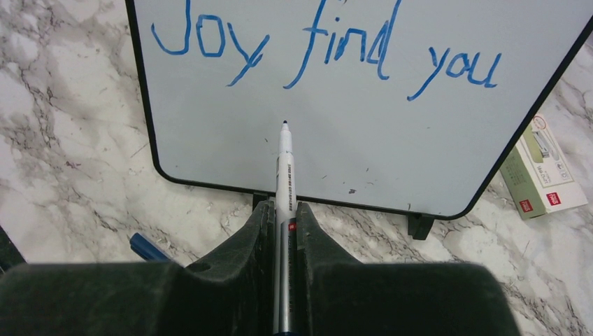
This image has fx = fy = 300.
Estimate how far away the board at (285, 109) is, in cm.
23.0
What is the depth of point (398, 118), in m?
0.234
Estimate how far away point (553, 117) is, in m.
0.388
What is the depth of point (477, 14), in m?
0.190
